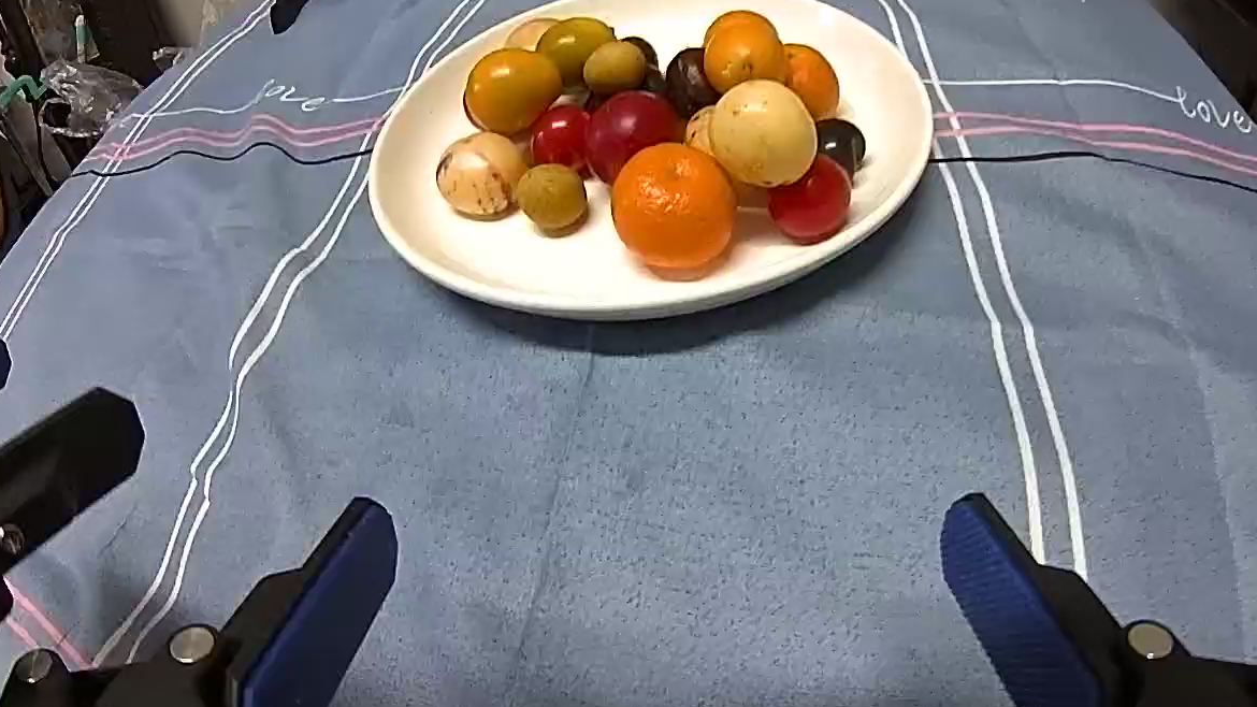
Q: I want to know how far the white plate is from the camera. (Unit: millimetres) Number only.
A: 255
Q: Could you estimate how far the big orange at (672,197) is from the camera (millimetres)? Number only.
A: 227
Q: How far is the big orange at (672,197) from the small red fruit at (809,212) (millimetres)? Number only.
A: 51
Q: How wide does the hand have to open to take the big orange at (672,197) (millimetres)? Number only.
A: 44
